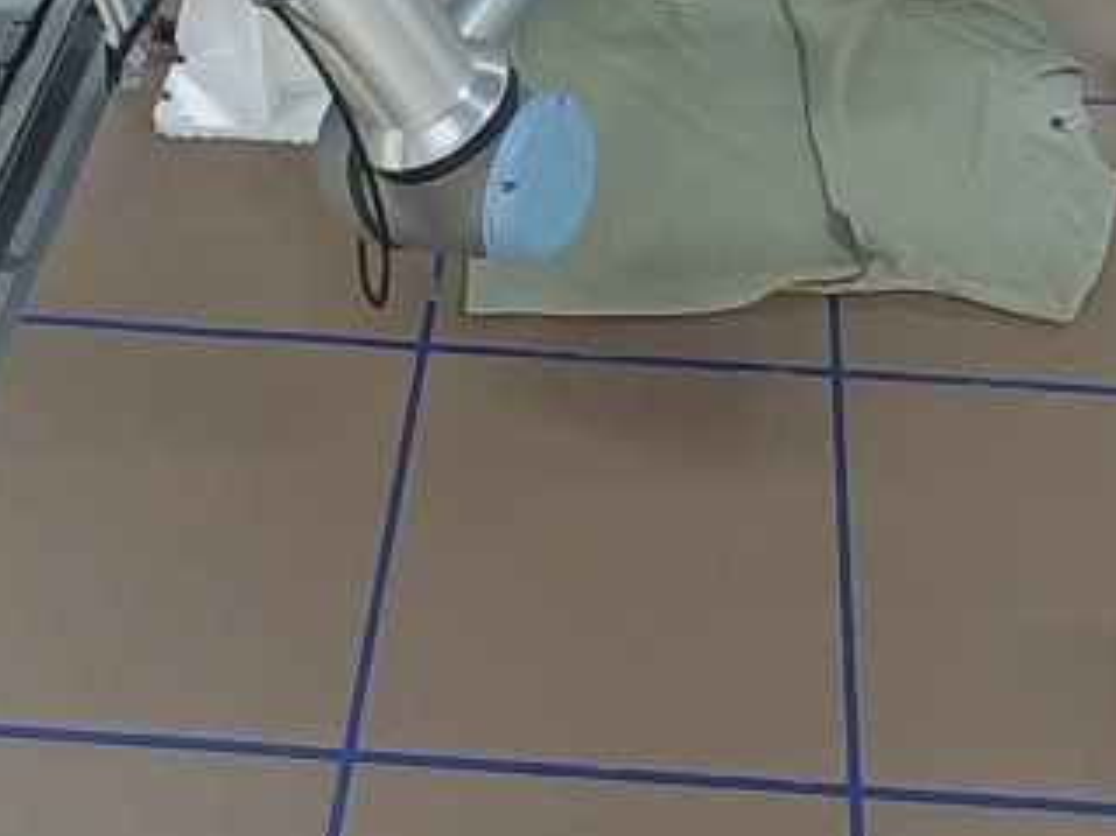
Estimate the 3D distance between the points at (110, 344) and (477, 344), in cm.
35.7
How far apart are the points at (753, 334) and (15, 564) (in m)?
0.70
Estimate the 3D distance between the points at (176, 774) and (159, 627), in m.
0.13
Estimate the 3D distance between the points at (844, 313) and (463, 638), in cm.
49.6
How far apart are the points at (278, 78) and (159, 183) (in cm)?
17.0
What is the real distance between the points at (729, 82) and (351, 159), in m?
0.67
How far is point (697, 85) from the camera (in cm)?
146.2
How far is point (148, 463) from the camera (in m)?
1.18
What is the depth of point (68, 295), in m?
1.29
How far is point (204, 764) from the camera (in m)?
1.02
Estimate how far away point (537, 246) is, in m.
0.87
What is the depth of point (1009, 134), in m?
1.42
